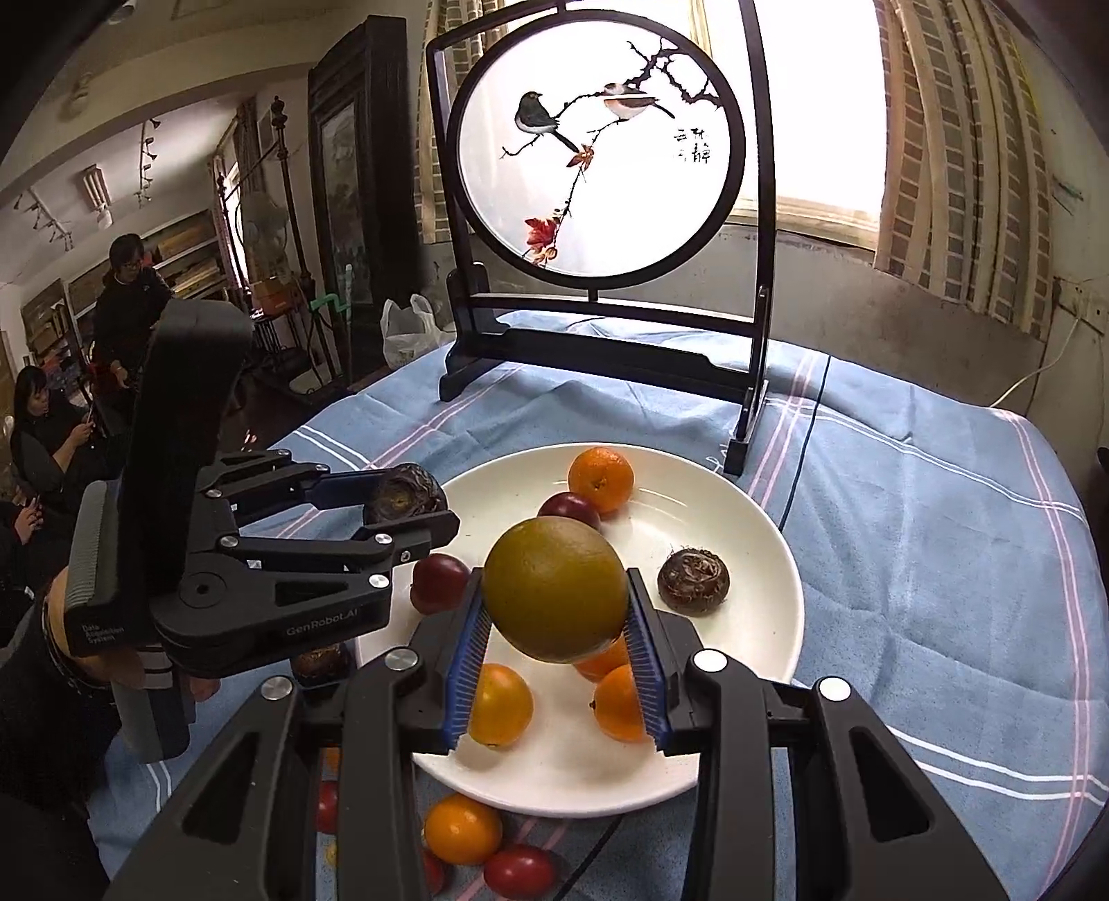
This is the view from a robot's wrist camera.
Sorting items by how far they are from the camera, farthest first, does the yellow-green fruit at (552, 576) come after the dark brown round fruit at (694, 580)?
yes
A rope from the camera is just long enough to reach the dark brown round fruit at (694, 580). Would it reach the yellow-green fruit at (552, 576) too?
yes
